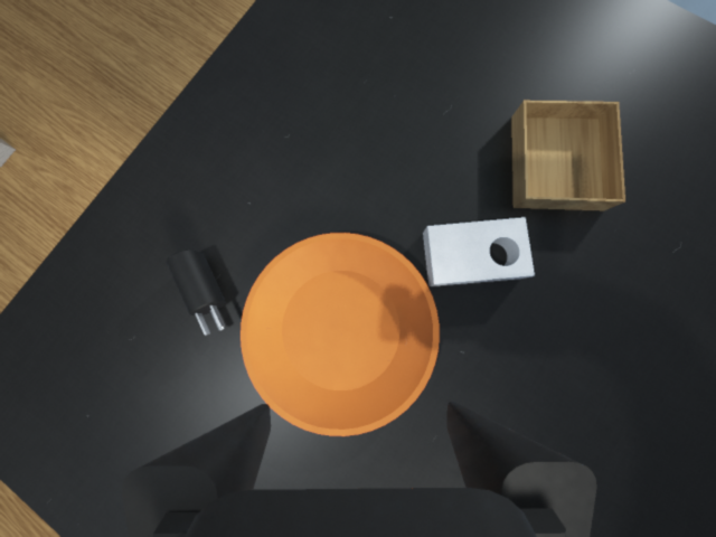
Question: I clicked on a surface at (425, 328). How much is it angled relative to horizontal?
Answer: 34°

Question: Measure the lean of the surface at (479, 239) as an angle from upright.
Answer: 90°

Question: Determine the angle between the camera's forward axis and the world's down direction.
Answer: 8°

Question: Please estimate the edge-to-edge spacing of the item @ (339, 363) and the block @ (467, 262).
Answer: 0.2 inches

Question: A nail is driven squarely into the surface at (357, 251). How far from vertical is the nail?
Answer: 31°

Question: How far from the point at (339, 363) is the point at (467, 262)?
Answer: 5.0 inches

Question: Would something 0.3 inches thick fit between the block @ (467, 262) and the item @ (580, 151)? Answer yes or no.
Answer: Yes

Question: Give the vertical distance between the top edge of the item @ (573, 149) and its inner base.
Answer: 0.8 inches

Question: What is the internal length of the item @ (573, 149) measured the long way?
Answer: 3.1 inches

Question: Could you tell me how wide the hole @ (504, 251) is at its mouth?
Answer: 0.9 inches

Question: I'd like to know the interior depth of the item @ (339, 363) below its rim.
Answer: 0.5 inches

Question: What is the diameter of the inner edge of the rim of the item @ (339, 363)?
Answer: 5.6 inches

